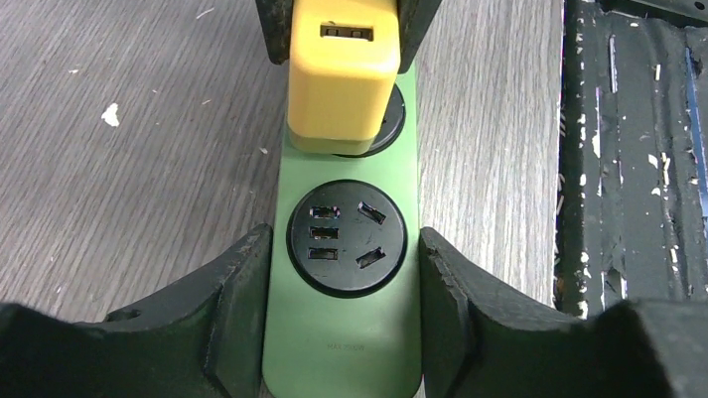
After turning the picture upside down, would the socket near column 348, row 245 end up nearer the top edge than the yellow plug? Yes.
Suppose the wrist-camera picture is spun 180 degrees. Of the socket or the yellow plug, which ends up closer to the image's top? The socket.
